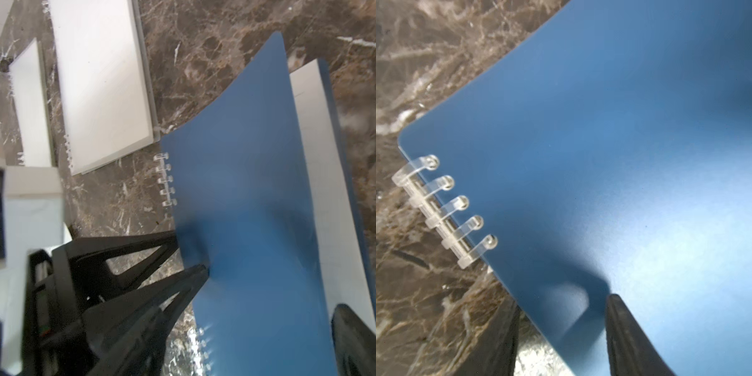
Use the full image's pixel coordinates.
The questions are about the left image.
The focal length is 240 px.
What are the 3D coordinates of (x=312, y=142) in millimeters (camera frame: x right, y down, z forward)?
(72, -25, 127)

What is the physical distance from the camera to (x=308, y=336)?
0.453ft

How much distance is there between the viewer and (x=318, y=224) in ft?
0.421

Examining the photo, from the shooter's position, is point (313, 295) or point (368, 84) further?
point (313, 295)

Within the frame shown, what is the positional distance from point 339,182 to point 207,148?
0.327 feet

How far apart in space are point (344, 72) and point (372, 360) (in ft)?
0.388

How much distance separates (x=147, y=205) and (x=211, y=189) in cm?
10.1

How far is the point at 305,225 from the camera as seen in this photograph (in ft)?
0.434

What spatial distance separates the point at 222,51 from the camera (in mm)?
171

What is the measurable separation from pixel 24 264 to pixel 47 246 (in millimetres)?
11

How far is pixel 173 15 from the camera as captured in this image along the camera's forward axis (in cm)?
20.7

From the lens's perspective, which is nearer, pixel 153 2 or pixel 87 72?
pixel 153 2

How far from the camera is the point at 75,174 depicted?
0.405 m

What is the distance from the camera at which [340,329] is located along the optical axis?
3.04 inches

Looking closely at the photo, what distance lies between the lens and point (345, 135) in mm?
112

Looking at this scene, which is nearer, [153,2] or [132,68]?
[153,2]

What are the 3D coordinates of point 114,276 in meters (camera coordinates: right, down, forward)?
(-0.057, 0.068, 0.223)
